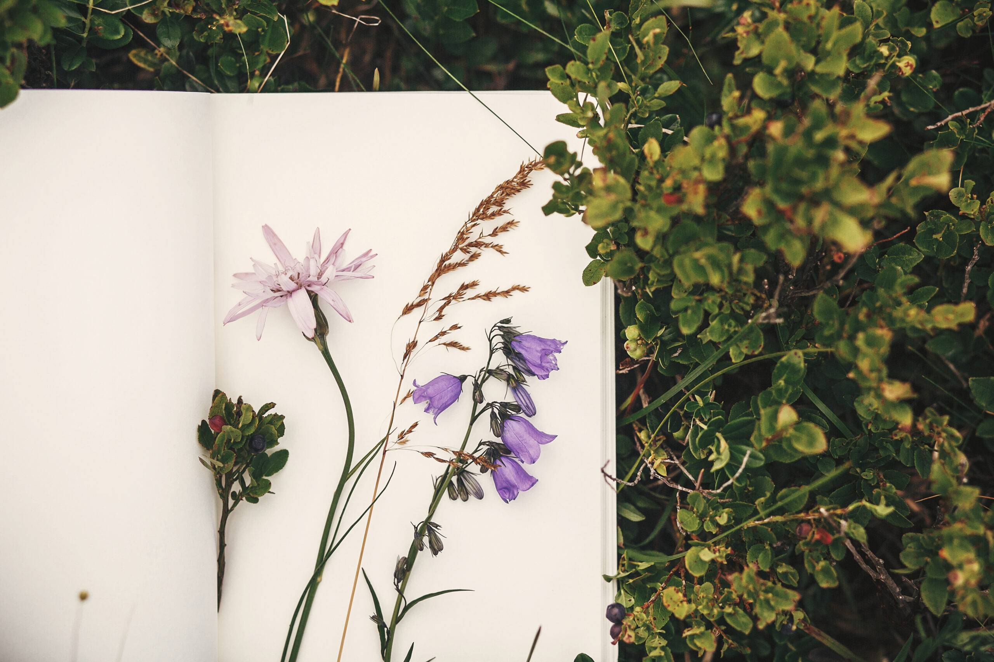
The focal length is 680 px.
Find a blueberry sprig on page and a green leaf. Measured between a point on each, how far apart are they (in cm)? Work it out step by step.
Blueberry sprig on page: at (240, 456), depth ≈ 25.7 cm
Green leaf: at (378, 612), depth ≈ 25.9 cm
Difference in the image plane ≈ 7.9 cm
Depth difference = 25.9 - 25.7 = 0.2 cm
Straight-line distance = sqrt(difference in the image plane^2 + depth difference^2) = sqrt(7.9^2 + 0.2^2) = 7.9 cm
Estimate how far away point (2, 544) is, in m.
0.242
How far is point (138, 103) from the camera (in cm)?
24.5
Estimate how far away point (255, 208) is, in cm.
26.7
